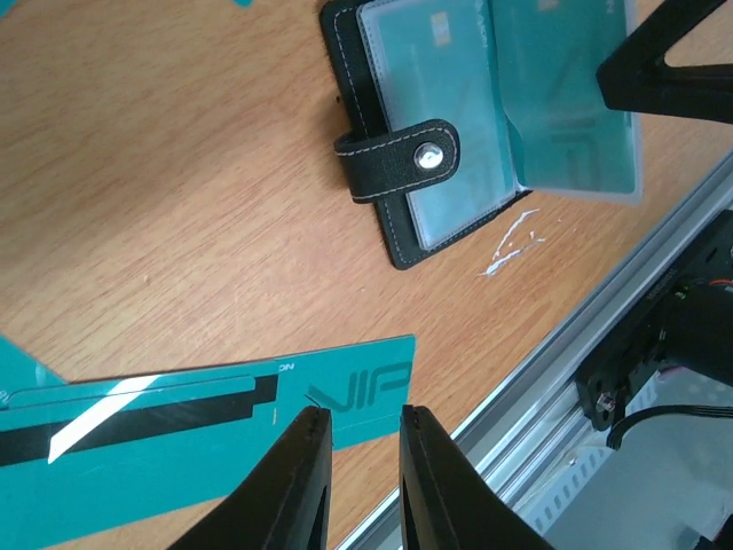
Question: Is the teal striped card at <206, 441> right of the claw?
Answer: no

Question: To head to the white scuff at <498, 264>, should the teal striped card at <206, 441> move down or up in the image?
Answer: up

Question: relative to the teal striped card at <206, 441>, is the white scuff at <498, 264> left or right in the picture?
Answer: right

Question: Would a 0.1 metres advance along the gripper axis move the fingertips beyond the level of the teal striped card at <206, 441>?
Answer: yes

